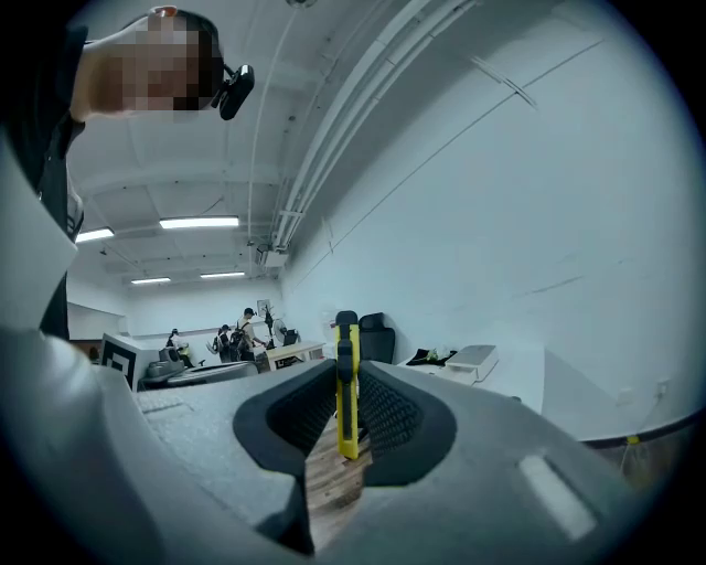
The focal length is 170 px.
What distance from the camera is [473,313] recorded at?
90.2 cm

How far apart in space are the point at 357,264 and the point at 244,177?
254.2 centimetres

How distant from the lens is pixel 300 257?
3882mm

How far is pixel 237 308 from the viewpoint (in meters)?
5.363

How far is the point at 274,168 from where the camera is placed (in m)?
2.406

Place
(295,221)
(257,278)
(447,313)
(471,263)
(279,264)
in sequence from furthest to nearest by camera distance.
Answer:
1. (257,278)
2. (279,264)
3. (295,221)
4. (447,313)
5. (471,263)

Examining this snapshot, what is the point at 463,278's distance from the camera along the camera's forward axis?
0.954 metres

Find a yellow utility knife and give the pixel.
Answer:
(348, 387)

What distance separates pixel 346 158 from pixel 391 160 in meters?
0.912

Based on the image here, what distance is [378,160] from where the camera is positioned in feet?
4.857

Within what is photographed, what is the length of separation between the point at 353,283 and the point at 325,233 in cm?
105.6

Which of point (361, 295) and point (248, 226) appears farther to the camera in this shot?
point (248, 226)

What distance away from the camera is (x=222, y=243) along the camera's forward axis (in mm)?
3901

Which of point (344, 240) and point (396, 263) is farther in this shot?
point (344, 240)

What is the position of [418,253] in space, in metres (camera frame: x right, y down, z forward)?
(0.545, -0.217, 1.246)

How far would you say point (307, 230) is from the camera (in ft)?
11.046

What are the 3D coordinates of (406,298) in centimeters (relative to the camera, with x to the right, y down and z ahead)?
(49.0, 15.3, 138.2)

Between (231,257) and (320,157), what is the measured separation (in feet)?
15.729
